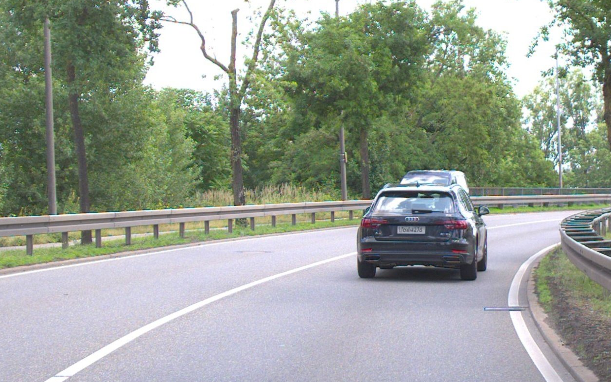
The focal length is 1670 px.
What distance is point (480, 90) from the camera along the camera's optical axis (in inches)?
2865

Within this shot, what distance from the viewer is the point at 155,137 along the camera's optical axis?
47331 millimetres

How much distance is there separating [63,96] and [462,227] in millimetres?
19282

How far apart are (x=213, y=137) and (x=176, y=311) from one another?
46.0 m

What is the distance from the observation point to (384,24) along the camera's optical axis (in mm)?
58024

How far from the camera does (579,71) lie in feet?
105

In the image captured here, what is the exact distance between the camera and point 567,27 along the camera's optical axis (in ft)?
103

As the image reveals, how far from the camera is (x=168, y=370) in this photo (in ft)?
42.1

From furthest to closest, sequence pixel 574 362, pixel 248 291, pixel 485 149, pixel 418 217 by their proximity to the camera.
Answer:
pixel 485 149 → pixel 418 217 → pixel 248 291 → pixel 574 362

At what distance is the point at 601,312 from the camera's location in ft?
56.4

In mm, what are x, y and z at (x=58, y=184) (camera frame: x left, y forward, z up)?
(6905, 46597, 170)

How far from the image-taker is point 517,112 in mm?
76967

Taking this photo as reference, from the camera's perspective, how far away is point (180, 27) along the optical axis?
117 feet

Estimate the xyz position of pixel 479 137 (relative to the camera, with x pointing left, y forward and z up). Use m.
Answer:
(-7.58, 72.77, 2.32)

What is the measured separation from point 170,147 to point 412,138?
18756 millimetres

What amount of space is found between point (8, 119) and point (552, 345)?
34.7m

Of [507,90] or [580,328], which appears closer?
[580,328]

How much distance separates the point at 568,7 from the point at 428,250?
11541 millimetres

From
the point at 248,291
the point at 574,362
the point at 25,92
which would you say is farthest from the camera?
the point at 25,92

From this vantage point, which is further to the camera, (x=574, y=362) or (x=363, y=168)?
(x=363, y=168)

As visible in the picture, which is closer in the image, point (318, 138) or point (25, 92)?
point (25, 92)

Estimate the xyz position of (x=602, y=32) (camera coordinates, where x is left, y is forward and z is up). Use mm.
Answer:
(-5529, 31005, 2933)

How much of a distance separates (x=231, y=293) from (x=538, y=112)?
193 feet
